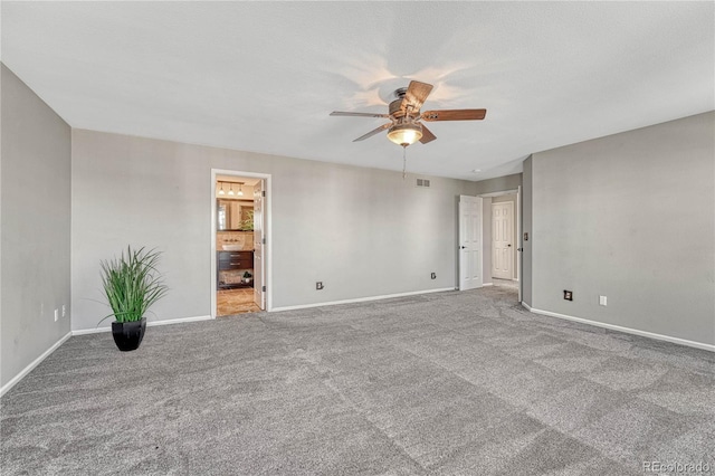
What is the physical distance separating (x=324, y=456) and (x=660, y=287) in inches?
166

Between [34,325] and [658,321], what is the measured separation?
648 centimetres

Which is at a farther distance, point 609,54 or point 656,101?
point 656,101

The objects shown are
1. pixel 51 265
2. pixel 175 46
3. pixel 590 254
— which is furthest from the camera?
pixel 590 254

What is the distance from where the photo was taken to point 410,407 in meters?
2.24

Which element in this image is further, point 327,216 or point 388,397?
point 327,216

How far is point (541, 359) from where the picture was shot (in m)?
3.11

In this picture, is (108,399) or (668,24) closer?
(668,24)

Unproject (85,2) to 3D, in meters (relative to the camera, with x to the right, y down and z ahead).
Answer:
(-1.49, -1.29, 1.74)

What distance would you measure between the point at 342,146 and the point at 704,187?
164 inches

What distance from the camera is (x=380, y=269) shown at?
19.8 ft

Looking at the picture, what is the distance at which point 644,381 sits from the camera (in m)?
2.63

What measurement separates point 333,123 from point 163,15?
1.95 m

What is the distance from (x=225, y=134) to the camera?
13.2ft

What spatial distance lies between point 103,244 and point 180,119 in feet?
6.24

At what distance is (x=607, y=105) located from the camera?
3.11 meters

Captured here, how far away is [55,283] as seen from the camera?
332 centimetres

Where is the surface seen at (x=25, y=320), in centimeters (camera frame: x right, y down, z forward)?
(-283, 70, 271)

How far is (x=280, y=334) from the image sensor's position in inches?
153

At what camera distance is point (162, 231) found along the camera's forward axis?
4.28 m

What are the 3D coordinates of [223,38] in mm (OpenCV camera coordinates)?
(-860, -1285, 2045)

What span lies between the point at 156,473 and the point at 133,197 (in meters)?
3.57

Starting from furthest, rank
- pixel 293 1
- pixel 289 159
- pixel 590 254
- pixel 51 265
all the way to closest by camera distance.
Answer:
1. pixel 289 159
2. pixel 590 254
3. pixel 51 265
4. pixel 293 1
